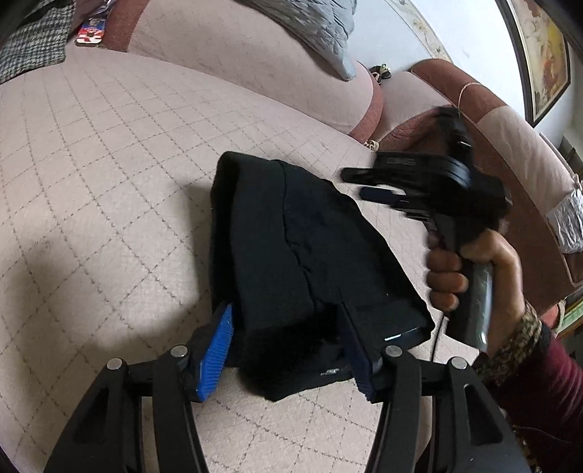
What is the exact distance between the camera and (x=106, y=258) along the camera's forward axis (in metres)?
0.106

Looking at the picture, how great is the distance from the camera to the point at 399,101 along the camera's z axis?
0.647 m

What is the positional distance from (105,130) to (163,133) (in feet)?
0.204

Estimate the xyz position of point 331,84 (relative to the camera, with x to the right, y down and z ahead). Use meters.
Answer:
(0.101, -0.382, 0.482)

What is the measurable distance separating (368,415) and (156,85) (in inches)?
17.78

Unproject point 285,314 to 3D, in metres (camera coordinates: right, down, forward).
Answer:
(-0.003, 0.040, 0.116)

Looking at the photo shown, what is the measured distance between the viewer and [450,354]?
277mm

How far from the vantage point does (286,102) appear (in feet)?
1.619

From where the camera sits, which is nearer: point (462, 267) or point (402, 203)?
point (462, 267)

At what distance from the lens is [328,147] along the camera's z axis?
422 mm

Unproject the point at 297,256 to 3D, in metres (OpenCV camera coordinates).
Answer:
(0.004, 0.012, 0.139)

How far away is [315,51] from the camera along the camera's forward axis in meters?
0.414

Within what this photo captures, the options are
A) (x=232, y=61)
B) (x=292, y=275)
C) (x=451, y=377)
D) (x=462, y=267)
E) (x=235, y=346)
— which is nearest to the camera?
(x=451, y=377)

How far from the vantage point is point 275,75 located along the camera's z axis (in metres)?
0.431

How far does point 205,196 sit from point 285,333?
12.9 cm

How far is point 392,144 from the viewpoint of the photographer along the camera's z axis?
27.73 inches

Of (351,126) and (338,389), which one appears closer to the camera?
(338,389)

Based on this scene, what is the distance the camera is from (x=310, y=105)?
0.516 m

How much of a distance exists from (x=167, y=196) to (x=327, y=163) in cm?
28.0

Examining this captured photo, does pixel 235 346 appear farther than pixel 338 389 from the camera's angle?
No

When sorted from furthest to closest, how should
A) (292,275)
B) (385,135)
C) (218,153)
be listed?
(385,135)
(218,153)
(292,275)

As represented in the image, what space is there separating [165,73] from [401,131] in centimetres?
70.2

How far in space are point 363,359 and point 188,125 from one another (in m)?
0.266
